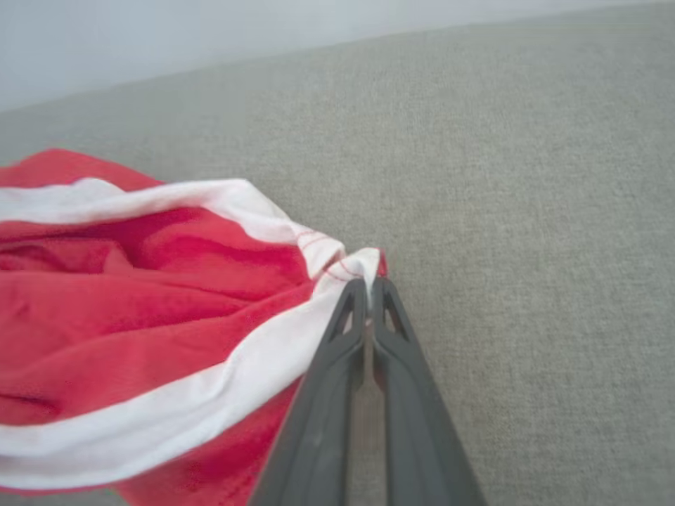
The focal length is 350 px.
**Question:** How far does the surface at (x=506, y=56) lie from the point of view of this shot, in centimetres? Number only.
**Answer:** 22.9

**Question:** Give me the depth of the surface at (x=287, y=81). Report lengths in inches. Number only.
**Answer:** 10.8

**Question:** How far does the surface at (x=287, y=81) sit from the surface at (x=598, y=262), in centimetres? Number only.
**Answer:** 24.4

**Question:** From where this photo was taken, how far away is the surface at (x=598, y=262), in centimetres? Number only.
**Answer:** 13.9

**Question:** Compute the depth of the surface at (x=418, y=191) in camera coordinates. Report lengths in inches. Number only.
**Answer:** 7.2

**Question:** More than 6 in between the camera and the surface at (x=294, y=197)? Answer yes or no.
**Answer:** yes

